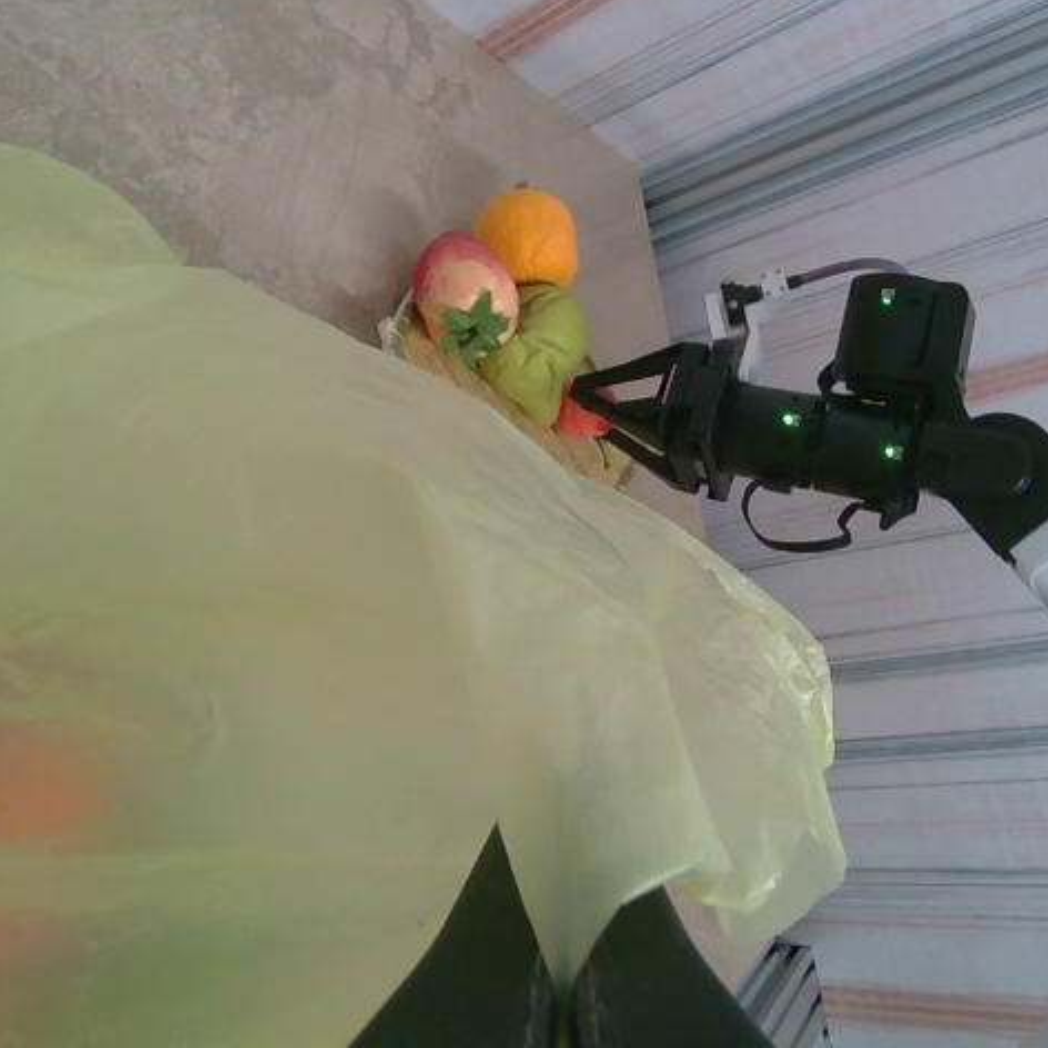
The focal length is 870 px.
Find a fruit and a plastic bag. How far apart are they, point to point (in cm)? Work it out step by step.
Fruit: pixel (527, 227), depth ≈ 48.7 cm
Plastic bag: pixel (112, 536), depth ≈ 25.0 cm
Gap across the image ≈ 20.2 cm
Depth gap = 48.7 − 25.0 = 23.7 cm
Total distance = √(gap across the image² + depth gap²) = √(20.2² + 23.7²) = 31.1 cm
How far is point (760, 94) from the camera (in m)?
0.732
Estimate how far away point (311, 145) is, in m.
0.434
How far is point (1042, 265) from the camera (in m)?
0.699
